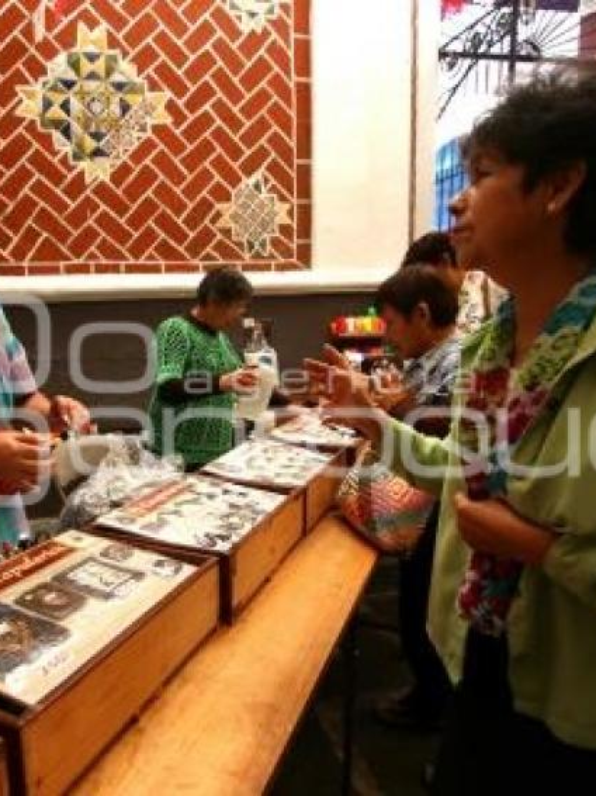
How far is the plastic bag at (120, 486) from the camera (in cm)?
206.4
